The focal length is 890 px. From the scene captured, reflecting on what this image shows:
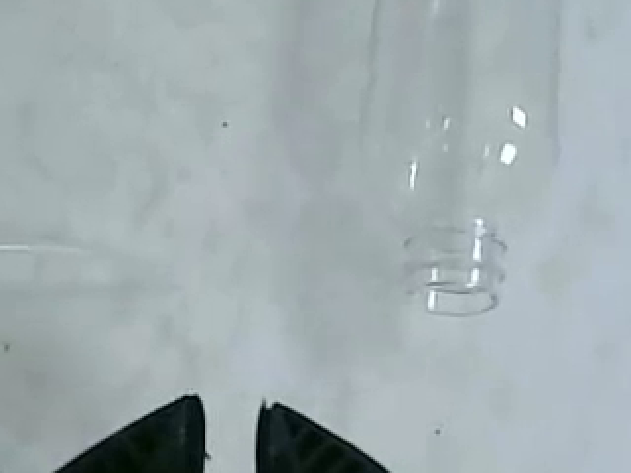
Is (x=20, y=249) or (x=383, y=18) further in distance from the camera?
(x=383, y=18)

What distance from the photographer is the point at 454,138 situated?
0.745 feet

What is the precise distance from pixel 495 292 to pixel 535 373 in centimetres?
2.1

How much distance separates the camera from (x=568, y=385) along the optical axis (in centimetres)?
21.6

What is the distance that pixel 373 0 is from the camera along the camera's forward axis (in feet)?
0.76

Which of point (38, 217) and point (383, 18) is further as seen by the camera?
point (383, 18)

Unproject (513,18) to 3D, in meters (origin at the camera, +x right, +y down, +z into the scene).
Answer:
(0.053, -0.058, 0.249)

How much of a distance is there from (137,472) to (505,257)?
13.2 centimetres

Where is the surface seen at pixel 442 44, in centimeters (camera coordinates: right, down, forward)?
(3.2, -4.9, 23.6)

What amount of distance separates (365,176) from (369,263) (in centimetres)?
2.2

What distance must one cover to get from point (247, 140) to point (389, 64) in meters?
0.05

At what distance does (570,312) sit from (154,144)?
0.11 m

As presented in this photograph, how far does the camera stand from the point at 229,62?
0.21 meters

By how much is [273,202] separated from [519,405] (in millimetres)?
74

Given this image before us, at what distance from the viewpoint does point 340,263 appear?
0.20 metres

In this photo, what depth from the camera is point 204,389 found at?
178mm

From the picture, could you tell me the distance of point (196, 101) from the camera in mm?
200

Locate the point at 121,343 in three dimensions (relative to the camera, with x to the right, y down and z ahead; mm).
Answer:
(-39, 21, 174)

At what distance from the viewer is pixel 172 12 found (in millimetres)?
206

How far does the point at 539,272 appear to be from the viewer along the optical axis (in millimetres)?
224
